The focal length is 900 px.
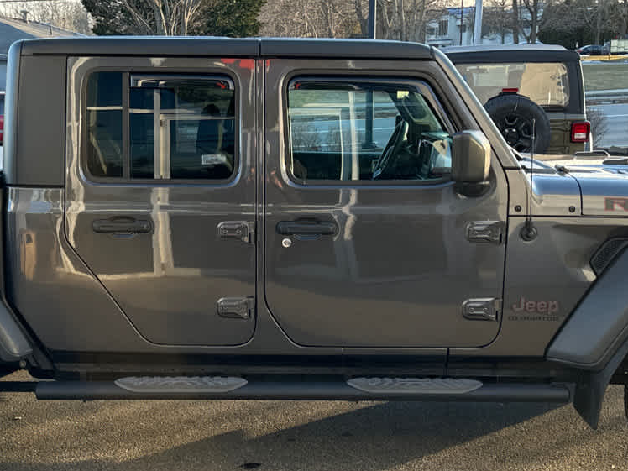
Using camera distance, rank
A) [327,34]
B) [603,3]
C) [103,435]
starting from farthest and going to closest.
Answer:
1. [603,3]
2. [327,34]
3. [103,435]

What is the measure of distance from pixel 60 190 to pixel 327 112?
1179 millimetres

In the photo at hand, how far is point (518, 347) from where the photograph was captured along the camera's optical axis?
3.90 m

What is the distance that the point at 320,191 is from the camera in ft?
12.3

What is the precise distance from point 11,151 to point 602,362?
258 centimetres

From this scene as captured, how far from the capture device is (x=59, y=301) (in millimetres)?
3737

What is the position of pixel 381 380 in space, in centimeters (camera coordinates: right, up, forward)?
(29, -63, 387)

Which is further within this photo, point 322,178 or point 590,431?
point 590,431

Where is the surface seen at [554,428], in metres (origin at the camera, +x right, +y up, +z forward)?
(1.23, -1.00, 4.70)

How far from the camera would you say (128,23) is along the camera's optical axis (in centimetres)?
2308

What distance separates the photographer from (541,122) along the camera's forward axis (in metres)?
9.25

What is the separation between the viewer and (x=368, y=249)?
376cm

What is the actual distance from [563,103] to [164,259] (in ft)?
24.9

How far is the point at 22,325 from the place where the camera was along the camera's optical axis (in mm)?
3756

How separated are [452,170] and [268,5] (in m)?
35.5

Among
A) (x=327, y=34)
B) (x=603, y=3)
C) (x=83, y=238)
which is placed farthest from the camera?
(x=603, y=3)

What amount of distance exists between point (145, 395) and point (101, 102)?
1.26m

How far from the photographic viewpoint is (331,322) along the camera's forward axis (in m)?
3.84

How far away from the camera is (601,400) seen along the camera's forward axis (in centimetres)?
388

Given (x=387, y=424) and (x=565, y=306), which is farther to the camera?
(x=387, y=424)

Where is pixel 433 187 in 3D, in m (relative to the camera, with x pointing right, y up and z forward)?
(0.49, 0.19, 3.79)

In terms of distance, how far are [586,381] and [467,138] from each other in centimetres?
119

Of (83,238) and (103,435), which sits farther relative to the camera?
(103,435)
